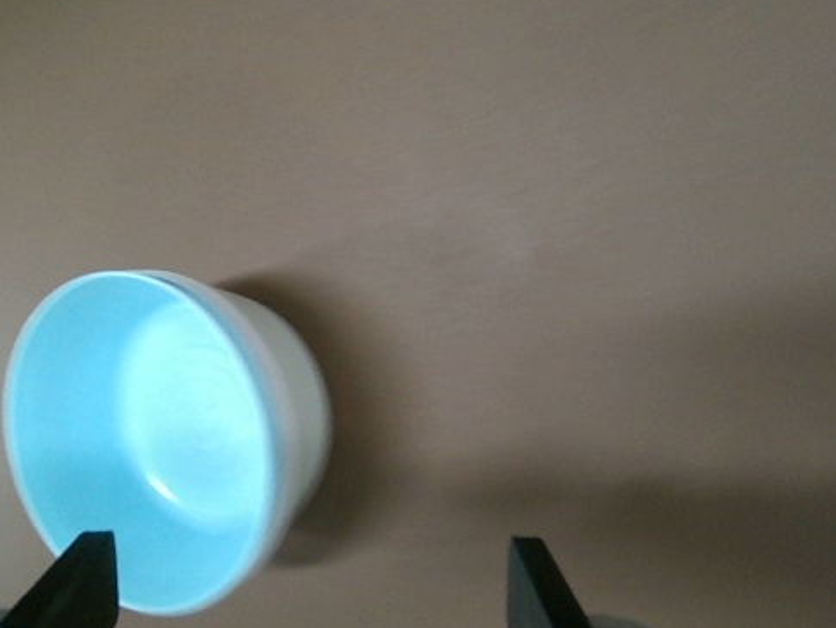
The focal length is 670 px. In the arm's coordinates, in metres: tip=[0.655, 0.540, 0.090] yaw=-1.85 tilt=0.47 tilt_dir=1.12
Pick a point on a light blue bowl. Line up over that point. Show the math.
Light blue bowl: pixel (164, 404)
Going straight down, the gripper lands at: (442, 459)
Offset right in the image: about -0.119 m
Offset up in the image: about 0.015 m
Image right, in the arm's axes = (cos(yaw), sin(yaw)) = (cos(-1.85), sin(-1.85)) = (-0.276, -0.961)
Image up, in the arm's axes = (-sin(yaw), cos(yaw)) = (0.961, -0.276)
Move = offset right * image right + offset up * image up = -0.119 * (-0.276, -0.961) + 0.015 * (0.961, -0.276) = (0.047, 0.110) m
New position = tip + move = (0.655, 0.540) + (0.047, 0.110) = (0.702, 0.650) m
Length of the move = sqrt(0.047^2 + 0.110^2) = 0.120 m
Lined up to begin with (within 0.02 m)? 0.120 >= 0.02, so no
